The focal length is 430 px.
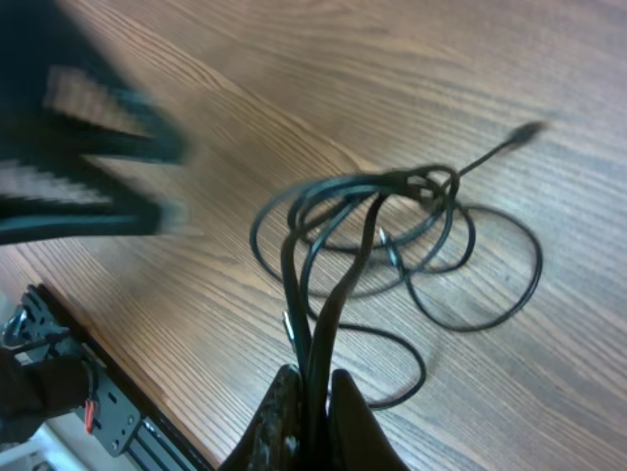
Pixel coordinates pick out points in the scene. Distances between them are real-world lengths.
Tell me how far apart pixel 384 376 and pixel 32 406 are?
346mm

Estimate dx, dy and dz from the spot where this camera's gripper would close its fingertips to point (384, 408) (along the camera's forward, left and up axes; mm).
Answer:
(301, -65, -128)

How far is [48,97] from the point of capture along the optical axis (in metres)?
0.170

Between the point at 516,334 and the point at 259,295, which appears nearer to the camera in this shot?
the point at 516,334

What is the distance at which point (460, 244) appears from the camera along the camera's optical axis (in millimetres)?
377

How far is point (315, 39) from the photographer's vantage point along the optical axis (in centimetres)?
44.2

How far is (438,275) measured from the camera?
38.3cm

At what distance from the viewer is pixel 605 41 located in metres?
0.338

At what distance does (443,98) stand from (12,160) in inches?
13.75

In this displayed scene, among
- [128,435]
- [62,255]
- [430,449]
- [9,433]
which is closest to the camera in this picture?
[430,449]

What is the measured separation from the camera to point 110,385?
1.638ft

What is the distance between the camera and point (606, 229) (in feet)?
1.089

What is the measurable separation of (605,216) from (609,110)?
0.284ft

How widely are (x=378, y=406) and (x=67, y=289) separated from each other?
43.7 centimetres

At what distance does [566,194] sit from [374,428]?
35.0cm

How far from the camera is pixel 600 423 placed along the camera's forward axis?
0.329 m

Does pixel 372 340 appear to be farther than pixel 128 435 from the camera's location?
No

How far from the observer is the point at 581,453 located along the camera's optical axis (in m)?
0.333

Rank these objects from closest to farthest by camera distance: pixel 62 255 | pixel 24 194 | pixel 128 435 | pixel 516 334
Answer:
pixel 24 194
pixel 516 334
pixel 128 435
pixel 62 255

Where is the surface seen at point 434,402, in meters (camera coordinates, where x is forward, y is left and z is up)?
(0.380, -0.110, -0.151)

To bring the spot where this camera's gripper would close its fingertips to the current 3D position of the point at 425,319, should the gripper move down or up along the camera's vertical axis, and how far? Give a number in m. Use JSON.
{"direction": "down", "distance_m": 0.043}

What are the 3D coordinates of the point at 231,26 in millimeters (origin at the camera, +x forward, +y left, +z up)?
(486, 93, 239)

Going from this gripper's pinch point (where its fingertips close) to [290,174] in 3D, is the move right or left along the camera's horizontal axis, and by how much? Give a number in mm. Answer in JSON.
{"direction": "left", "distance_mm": 26}

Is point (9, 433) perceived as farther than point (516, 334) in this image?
Yes

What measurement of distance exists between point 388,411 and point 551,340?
0.158m

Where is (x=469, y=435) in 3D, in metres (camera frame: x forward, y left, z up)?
(0.367, -0.137, -0.175)

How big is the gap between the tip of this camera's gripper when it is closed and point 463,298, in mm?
309
